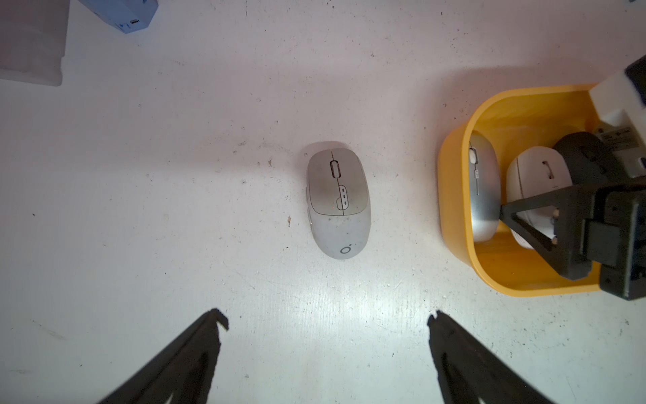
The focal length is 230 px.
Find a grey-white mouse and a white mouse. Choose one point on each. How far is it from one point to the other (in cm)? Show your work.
Grey-white mouse: at (337, 184), depth ≈ 21.9 cm
White mouse: at (537, 171), depth ≈ 22.3 cm
Gap in the image plane ≈ 19.8 cm
Depth gap = 22.3 − 21.9 = 0.4 cm
Straight-line distance = √(gap in the image plane² + depth gap²) = √(19.8² + 0.4²) = 19.8 cm
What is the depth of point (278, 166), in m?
0.247
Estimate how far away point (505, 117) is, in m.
0.234
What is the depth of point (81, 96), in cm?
23.9
